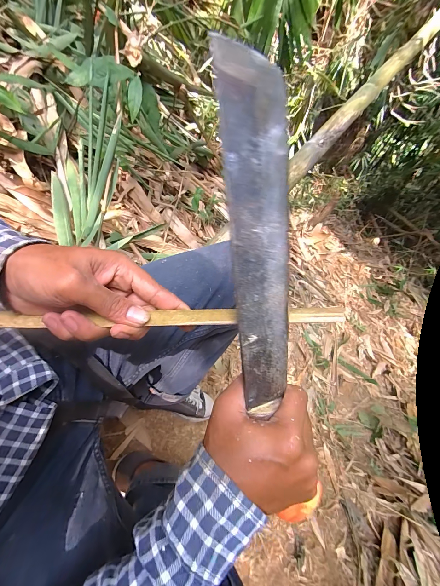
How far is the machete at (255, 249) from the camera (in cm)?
20.7
